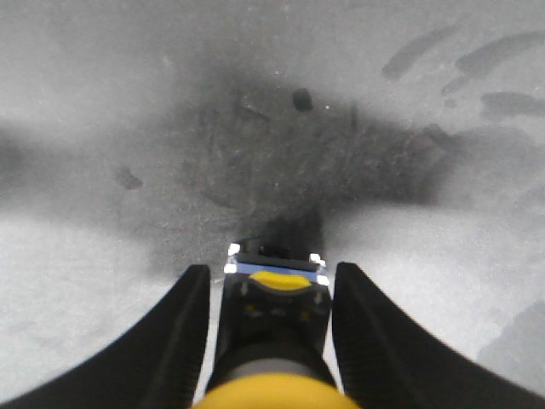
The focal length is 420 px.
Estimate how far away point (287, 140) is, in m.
0.136
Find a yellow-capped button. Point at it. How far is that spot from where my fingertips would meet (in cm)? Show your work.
Where the fingertips would meet: pixel (271, 296), depth ~ 12.0 cm
Yellow-capped button: pixel (275, 280), depth ~ 10.7 cm
Ahead = object depth - fingertip depth = 10.7 - 12.0 = -1.3 cm
Right of the fingertips ~ 0.1 cm
Down from the fingertips ~ -0.7 cm
Total distance = sqrt(ahead**2 + right**2 + down**2) = sqrt((-1.3)**2 + 0.1**2 + (-0.7)**2) = 1.5 cm
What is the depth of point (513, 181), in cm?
14.0
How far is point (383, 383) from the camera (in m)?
0.077
